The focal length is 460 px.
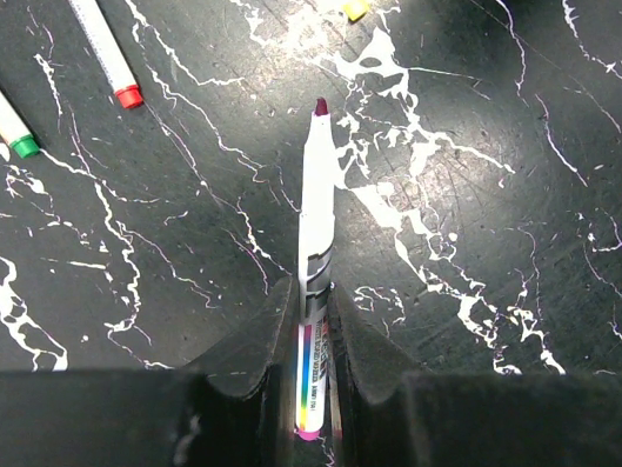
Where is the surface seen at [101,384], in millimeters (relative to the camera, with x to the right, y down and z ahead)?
(-16, 11, 34)

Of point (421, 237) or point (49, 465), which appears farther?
point (421, 237)

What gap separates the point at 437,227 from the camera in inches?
9.11

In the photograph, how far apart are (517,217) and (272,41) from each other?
0.147m

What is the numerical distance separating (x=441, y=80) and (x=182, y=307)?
0.557 feet

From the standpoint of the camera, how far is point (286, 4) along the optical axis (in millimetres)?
204

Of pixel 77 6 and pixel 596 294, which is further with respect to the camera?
pixel 596 294

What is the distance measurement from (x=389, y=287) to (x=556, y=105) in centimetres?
12.0

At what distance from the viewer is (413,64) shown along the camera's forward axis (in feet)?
0.693

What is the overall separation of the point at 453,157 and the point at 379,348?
0.155 m

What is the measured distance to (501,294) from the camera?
242 mm

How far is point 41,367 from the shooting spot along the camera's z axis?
0.247 metres

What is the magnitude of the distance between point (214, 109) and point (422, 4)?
0.106 meters

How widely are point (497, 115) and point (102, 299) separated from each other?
0.217 m

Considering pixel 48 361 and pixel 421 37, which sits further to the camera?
pixel 48 361

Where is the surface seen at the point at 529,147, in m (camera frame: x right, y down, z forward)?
(0.107, -0.042, 0.222)

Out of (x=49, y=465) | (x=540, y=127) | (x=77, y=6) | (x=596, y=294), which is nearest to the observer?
(x=49, y=465)

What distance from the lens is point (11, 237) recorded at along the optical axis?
22.9 centimetres

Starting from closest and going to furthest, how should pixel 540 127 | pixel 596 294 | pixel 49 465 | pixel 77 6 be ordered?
pixel 49 465, pixel 77 6, pixel 540 127, pixel 596 294

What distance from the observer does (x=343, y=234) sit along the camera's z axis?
231 millimetres

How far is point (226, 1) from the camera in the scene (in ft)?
0.667

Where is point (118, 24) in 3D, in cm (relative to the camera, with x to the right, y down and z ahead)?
(-8.6, -9.3, 20.5)

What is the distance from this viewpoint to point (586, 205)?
0.230 metres
